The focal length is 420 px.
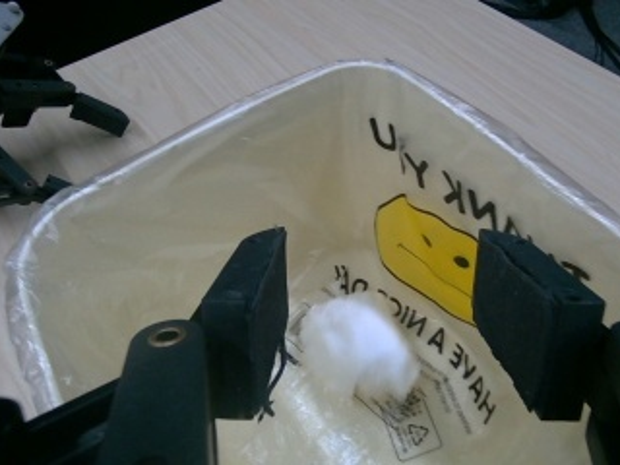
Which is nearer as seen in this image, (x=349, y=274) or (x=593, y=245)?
(x=593, y=245)

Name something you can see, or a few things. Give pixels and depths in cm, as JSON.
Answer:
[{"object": "cotton ball", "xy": [361, 347], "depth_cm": 23.6}]

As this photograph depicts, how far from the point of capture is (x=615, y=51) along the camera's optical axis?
1.33 metres

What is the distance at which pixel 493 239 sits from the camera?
9.1cm

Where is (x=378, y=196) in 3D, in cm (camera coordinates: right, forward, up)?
(3.6, 21.7, 1.9)

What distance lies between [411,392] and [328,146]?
14.1 centimetres

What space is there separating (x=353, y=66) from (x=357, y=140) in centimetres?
3.7

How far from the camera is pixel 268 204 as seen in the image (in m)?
0.20

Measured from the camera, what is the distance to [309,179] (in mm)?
210

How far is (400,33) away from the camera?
0.42 metres

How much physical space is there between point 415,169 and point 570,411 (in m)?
0.13

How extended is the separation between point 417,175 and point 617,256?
0.09 m

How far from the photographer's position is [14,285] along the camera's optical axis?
0.413 ft

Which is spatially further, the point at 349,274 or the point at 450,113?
the point at 349,274

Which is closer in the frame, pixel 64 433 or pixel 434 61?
pixel 64 433

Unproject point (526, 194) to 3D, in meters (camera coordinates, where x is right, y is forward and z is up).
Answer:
(0.077, 0.143, 0.013)

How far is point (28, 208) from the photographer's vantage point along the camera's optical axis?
331 mm

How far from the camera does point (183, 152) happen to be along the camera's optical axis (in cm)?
15.7
